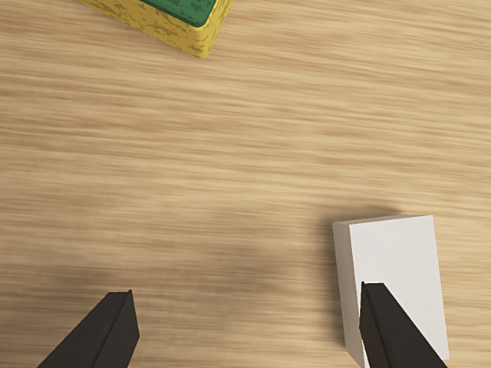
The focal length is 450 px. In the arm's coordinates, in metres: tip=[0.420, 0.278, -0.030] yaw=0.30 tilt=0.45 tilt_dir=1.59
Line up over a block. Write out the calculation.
Block: pixel (394, 265)
Going straight down, the gripper lands at: (240, 283)
Gap right in the image ≈ 0.057 m
Gap up in the image ≈ 0.008 m
Image right, in the arm's axes = (cos(yaw), sin(yaw)) = (cos(0.30), sin(0.30)) = (0.955, 0.296)
Image up, in the arm's axes = (-sin(yaw), cos(yaw)) = (-0.296, 0.955)
Move = gap right × image right + gap up × image up = 0.057 × (0.955, 0.296) + 0.008 × (-0.296, 0.955) = (0.052, 0.025) m
Target = tip + move = (0.420, 0.278) + (0.052, 0.025) = (0.472, 0.303) m
Distance to move = √(0.052² + 0.025²) = 0.058 m
Lined up already (within 0.02 m)? 0.058 ≥ 0.02, so no
